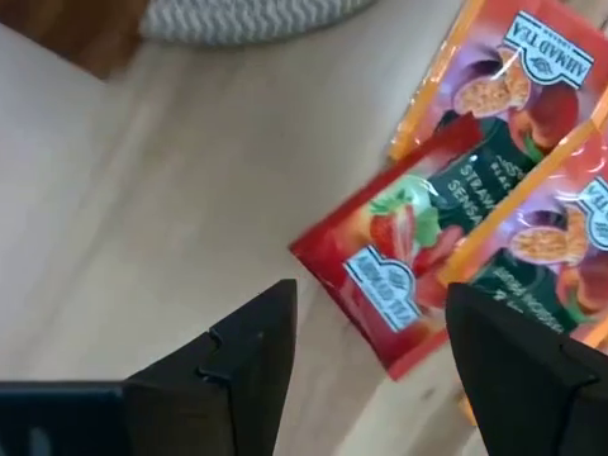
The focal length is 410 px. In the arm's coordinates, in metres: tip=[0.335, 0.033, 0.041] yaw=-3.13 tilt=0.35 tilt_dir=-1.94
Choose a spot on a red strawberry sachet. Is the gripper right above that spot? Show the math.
Red strawberry sachet: at (398, 260)
Going straight down, the gripper lands at: (359, 284)
Gap right in the picture ≈ 0.014 m
Gap up in the picture ≈ 0.009 m
Picture right, in the arm's axes = (cos(yaw), sin(yaw)) = (cos(-3.13), sin(-3.13)) = (-1.000, -0.012)
Picture up, in the arm's axes = (-sin(yaw), cos(yaw)) = (0.012, -1.000)
Move = gap right × picture right + gap up × picture up = 0.014 × (-1.000, -0.012) + 0.009 × (0.012, -1.000) = (-0.014, -0.009) m
New position = tip + move = (0.335, 0.033) + (-0.014, -0.009) = (0.321, 0.024) m
Distance to move = √((-0.014)² + (-0.009)²) = 0.017 m
Lined up (within 0.02 m)? 0.017 < 0.02, so yes
